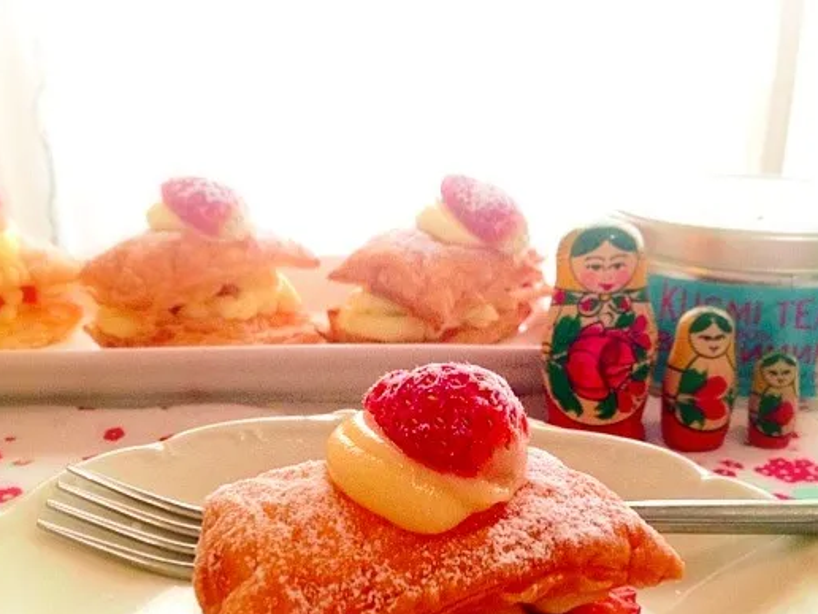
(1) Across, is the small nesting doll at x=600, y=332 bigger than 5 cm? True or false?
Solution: False
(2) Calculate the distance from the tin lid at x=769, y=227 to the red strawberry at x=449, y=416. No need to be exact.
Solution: 16 cm
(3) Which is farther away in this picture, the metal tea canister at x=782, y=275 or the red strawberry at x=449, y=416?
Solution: The metal tea canister
